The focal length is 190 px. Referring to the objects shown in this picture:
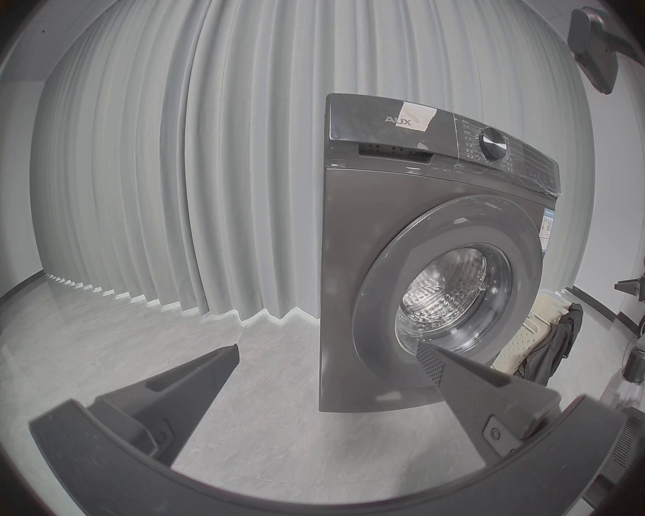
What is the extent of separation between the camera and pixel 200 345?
2.470 feet

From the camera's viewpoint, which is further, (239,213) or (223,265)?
(223,265)

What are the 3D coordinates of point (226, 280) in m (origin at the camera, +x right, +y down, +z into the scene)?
(-0.523, 0.126, 0.943)

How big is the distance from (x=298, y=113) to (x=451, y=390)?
90.8 cm

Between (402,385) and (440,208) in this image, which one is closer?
(440,208)

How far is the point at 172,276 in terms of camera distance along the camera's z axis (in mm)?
927

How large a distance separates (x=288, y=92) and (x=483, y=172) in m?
0.816

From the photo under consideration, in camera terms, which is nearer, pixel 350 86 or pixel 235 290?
pixel 350 86

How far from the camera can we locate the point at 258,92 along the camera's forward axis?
23.42 inches

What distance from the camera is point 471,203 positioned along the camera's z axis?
0.240 metres

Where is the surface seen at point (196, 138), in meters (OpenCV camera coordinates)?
(-0.566, -0.532, 0.641)

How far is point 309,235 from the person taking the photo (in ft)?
2.750

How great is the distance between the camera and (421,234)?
26.4 cm

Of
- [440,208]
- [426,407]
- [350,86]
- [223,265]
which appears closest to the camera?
[440,208]

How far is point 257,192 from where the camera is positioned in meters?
0.769

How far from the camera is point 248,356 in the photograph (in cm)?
73.6

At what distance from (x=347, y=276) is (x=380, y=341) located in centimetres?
15.6

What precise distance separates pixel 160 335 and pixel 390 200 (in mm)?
1193

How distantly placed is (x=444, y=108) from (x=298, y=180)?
0.746m

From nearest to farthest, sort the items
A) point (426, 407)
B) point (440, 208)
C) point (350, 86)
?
point (440, 208) < point (426, 407) < point (350, 86)

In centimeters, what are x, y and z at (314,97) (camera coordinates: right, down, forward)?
(-3.3, -64.7, 60.4)

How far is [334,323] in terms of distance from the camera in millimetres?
363

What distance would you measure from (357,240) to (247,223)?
0.690m
